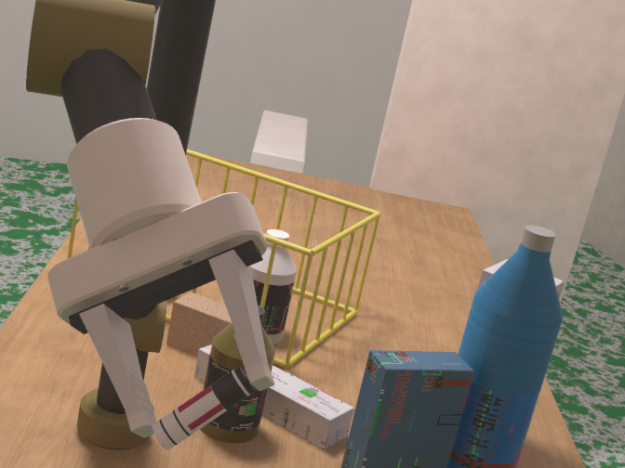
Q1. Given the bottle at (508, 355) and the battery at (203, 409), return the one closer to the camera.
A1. the battery

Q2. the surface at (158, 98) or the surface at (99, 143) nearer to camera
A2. the surface at (99, 143)

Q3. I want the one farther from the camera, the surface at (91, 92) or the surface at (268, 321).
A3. the surface at (268, 321)

